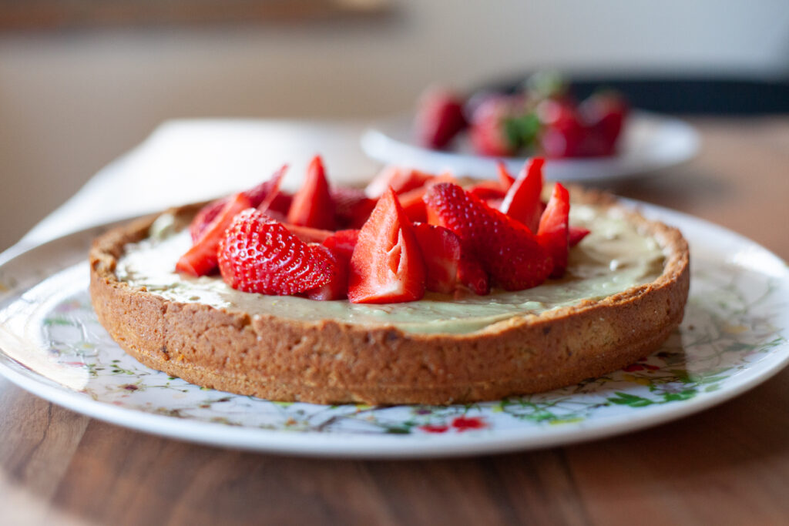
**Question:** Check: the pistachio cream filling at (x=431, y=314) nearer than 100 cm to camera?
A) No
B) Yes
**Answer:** B

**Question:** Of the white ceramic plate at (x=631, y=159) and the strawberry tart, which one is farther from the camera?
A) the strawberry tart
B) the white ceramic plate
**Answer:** B

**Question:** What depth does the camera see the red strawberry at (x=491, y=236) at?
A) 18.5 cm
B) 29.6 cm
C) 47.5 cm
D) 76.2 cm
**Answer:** C

